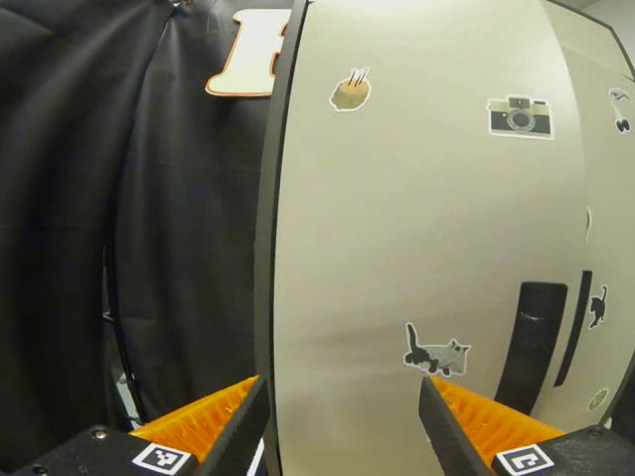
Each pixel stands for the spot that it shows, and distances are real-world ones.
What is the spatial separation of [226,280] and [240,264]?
5.2cm

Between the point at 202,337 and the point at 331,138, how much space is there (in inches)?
23.51

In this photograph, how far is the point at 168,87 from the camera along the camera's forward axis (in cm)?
60.9

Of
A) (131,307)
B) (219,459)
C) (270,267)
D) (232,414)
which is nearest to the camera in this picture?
(219,459)

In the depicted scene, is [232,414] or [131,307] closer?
[232,414]

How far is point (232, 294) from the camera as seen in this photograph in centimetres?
65.6

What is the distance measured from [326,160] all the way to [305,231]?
0.070 m

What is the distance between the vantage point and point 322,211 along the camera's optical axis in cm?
26.0

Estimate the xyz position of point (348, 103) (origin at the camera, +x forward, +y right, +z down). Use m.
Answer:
(0.249, 0.024, -0.131)

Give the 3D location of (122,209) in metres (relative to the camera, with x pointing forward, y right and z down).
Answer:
(0.593, -0.423, -0.071)

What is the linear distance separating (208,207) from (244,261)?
15.2cm

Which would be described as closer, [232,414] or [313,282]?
[232,414]

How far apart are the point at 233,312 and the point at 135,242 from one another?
0.275 meters

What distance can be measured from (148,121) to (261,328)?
596 mm

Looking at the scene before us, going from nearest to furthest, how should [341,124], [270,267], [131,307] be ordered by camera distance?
1. [341,124]
2. [270,267]
3. [131,307]

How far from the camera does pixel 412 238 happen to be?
8.74 inches

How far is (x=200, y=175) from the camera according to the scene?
2.080 feet

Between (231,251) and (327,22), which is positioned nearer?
(327,22)

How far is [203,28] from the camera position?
0.594 meters

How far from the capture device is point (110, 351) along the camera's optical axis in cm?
59.4

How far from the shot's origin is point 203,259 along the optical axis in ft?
2.126

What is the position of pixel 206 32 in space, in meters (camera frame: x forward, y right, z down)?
(0.594, -0.291, -0.574)

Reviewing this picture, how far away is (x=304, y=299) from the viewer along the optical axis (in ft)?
0.880
